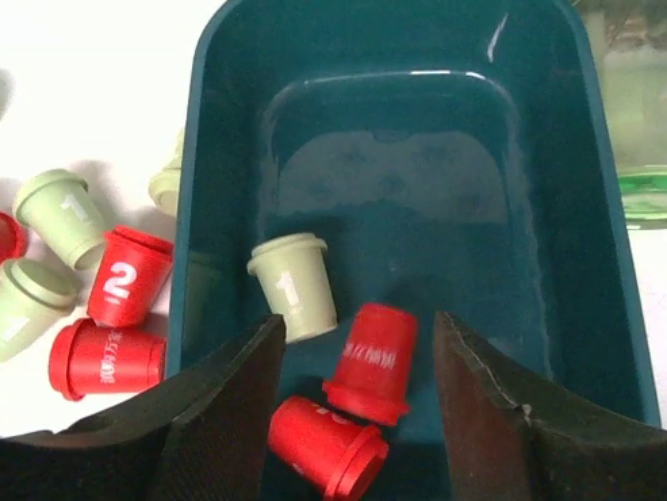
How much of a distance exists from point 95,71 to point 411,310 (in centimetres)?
22.6

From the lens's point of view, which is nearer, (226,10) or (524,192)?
(226,10)

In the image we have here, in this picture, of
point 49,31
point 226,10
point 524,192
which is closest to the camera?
point 226,10

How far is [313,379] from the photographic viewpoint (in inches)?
9.54

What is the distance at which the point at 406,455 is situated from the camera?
22.8 cm

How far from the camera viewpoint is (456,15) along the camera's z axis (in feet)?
0.828

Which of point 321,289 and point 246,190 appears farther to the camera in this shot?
point 246,190

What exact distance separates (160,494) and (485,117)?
25.4cm

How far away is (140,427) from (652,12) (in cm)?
23.8

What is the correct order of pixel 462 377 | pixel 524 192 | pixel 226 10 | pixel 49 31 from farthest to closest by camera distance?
pixel 49 31 → pixel 524 192 → pixel 226 10 → pixel 462 377

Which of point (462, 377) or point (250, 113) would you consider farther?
point (250, 113)

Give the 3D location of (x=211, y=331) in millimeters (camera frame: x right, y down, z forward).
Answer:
(-48, 32, 214)

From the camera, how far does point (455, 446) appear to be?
0.115m

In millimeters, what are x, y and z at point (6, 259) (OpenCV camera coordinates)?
(-162, 4, 269)

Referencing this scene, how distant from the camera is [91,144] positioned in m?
0.296

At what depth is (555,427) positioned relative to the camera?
0.070 m

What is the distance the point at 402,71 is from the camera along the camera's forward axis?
0.932ft

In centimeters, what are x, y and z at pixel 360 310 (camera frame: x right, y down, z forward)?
(1.2, 2.6, 22.9)

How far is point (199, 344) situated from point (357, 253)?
0.091m

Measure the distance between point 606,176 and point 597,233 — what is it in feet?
0.071

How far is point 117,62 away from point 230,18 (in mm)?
111

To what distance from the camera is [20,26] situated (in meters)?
0.328

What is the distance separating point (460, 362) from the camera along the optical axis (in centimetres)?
10.9
